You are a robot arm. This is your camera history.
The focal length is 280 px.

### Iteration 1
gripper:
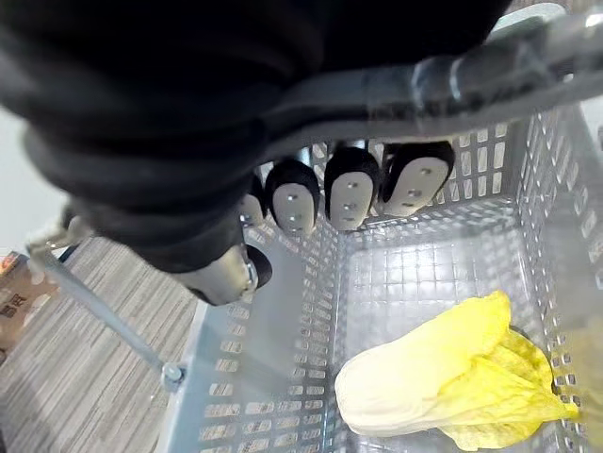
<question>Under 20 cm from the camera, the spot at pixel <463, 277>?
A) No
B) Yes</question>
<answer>A) No</answer>
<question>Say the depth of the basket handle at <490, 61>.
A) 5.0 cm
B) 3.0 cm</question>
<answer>A) 5.0 cm</answer>

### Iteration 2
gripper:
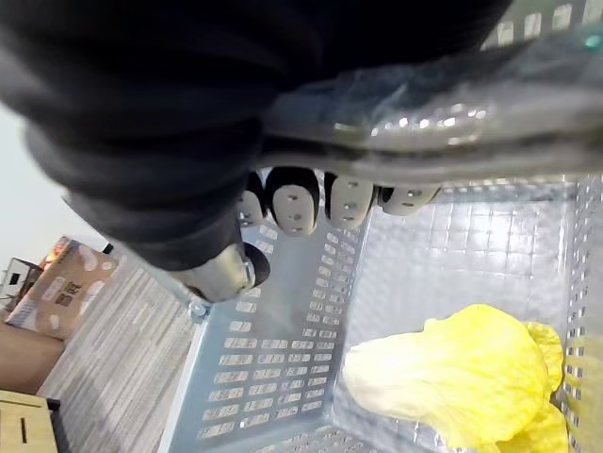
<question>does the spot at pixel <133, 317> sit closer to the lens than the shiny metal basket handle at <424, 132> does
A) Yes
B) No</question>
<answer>B) No</answer>
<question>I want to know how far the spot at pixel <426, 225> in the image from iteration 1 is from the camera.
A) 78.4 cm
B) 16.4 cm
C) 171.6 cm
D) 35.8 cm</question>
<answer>D) 35.8 cm</answer>
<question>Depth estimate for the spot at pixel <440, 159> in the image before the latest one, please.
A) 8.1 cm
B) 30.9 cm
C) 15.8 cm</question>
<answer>A) 8.1 cm</answer>

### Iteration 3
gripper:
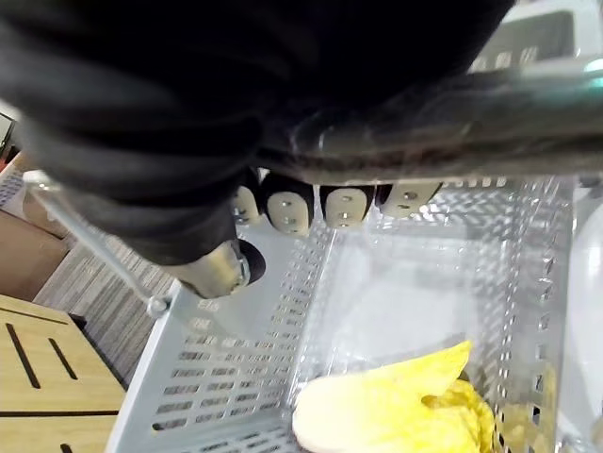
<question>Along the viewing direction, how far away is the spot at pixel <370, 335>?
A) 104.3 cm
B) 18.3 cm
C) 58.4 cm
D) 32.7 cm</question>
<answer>D) 32.7 cm</answer>
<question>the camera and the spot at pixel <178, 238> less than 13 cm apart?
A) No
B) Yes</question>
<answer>B) Yes</answer>

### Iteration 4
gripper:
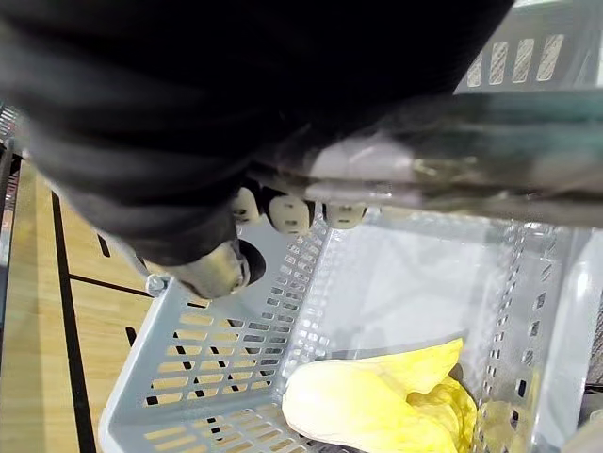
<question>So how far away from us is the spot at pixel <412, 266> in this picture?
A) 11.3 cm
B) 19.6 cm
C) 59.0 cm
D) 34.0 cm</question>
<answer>D) 34.0 cm</answer>
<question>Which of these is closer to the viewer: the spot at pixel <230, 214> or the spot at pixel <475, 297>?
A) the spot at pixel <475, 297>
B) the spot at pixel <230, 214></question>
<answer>B) the spot at pixel <230, 214></answer>

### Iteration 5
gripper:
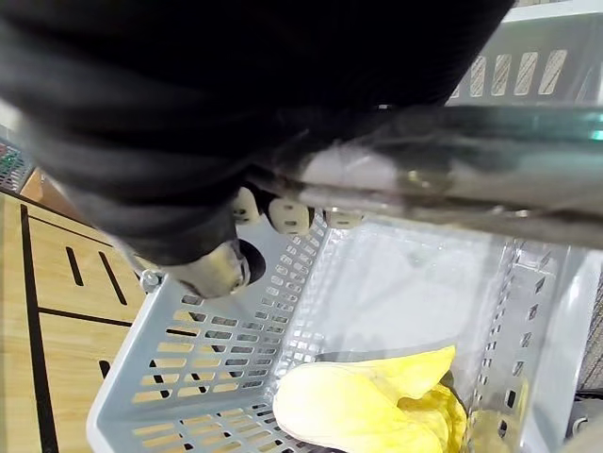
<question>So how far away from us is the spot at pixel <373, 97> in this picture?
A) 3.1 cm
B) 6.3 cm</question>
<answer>B) 6.3 cm</answer>
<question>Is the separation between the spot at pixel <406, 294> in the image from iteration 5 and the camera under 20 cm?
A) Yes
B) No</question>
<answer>B) No</answer>
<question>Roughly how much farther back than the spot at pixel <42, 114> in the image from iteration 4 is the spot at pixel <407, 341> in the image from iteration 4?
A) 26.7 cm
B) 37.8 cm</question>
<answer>A) 26.7 cm</answer>
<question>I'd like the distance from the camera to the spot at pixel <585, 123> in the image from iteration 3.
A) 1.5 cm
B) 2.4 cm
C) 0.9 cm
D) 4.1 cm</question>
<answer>D) 4.1 cm</answer>
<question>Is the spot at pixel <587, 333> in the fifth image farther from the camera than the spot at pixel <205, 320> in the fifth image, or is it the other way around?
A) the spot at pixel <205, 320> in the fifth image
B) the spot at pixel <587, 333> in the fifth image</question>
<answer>A) the spot at pixel <205, 320> in the fifth image</answer>
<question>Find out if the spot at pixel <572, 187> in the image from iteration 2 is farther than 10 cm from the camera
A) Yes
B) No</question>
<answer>A) Yes</answer>
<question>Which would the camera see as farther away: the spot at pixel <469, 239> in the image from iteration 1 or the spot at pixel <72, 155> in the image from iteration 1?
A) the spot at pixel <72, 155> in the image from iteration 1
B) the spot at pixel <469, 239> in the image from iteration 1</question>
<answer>B) the spot at pixel <469, 239> in the image from iteration 1</answer>
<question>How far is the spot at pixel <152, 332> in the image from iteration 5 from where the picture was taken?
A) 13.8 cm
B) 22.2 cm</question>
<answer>B) 22.2 cm</answer>
